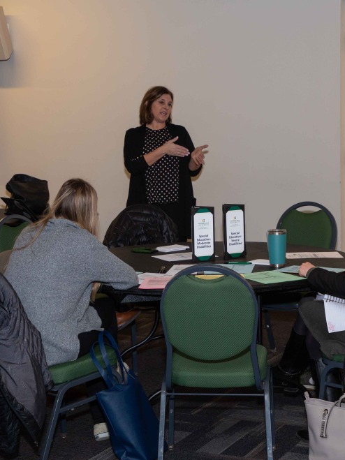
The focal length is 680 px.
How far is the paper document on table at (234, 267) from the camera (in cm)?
302.1
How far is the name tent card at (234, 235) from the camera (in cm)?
320.1
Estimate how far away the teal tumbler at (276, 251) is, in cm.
302.0
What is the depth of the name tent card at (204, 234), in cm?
312.3
